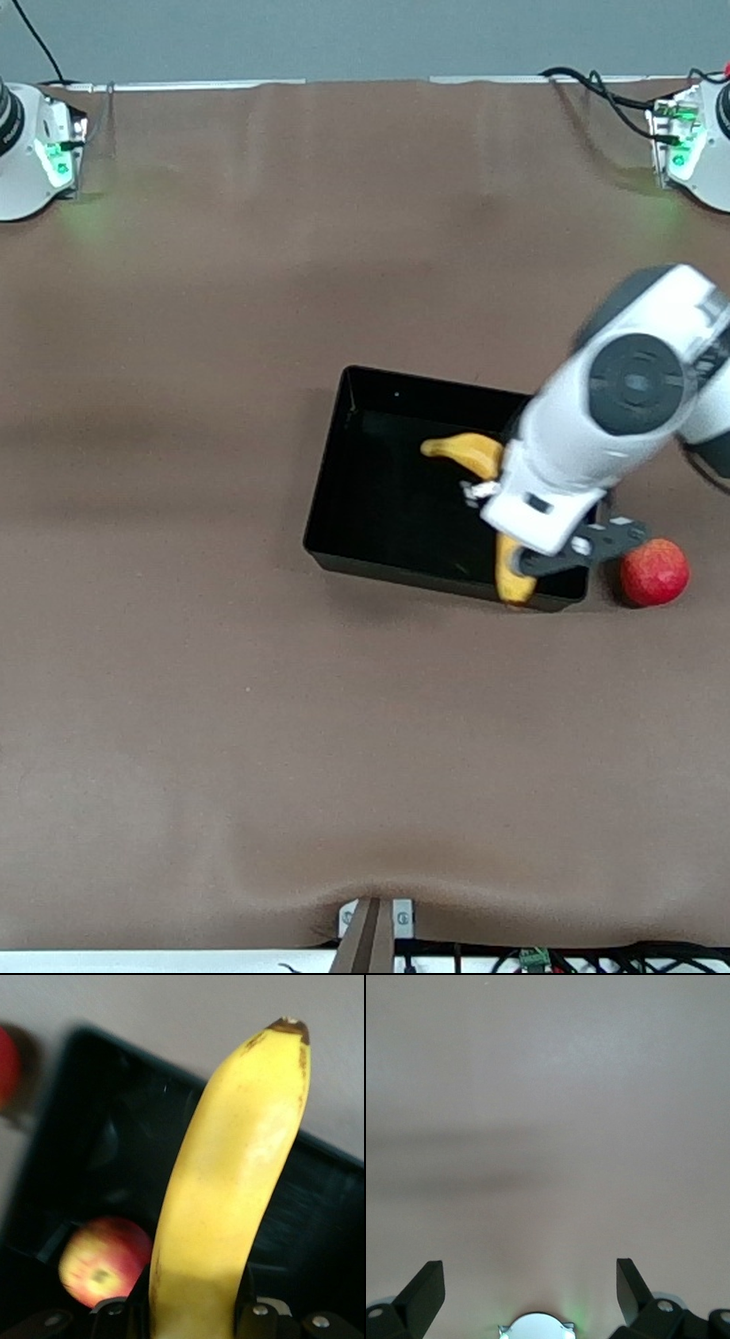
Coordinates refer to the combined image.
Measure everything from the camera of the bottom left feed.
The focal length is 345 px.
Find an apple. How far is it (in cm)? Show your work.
Pixel: (104, 1262)
Opposite edges: (78, 1300), (128, 1220)
Apparent size = √((128 - 78)² + (1300 - 1220)²) = 94 px
True size ≈ 7.6 cm
Distance = focal length · true size / apparent size = 345 · 7.6 / 94 = 27.9 cm
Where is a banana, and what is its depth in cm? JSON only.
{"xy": [228, 1188], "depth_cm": 11.2}
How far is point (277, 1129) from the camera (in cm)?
10.9
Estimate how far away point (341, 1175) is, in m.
0.323
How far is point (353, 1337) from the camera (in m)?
0.102
